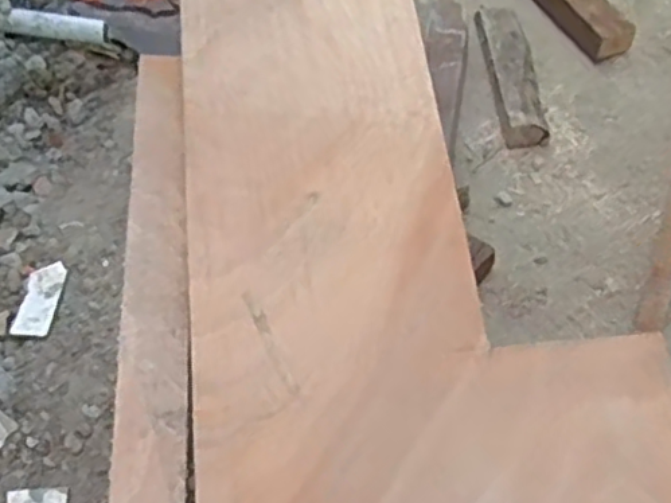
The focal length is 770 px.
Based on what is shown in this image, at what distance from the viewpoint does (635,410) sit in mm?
752

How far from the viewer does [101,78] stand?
1.09 m

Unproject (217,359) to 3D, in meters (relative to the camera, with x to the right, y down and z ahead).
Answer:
(-0.120, 0.113, 0.789)

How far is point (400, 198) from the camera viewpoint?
890mm

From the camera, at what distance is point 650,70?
1.13 meters

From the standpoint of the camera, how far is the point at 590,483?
0.71m

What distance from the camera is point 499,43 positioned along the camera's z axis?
113.6 centimetres

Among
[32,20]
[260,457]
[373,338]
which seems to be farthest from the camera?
[32,20]

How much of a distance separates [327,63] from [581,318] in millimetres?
450

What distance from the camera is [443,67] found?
1.09 metres

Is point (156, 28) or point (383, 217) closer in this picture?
point (383, 217)

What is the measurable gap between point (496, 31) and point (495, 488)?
703mm

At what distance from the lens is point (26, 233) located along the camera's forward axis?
0.92m

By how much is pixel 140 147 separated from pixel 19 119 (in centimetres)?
18.9

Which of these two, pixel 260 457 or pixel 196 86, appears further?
pixel 196 86

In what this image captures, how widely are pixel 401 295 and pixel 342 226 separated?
10.7cm

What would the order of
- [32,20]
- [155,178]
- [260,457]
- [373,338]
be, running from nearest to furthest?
1. [260,457]
2. [373,338]
3. [155,178]
4. [32,20]

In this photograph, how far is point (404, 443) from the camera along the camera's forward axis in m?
0.73

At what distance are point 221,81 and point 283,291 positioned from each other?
30.5 centimetres

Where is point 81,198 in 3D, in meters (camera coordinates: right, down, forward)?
(-0.307, -0.060, 0.962)

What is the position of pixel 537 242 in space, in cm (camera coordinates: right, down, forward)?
(25.4, -0.8, 97.0)

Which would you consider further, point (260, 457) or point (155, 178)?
point (155, 178)

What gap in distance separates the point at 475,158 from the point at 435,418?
0.43 metres
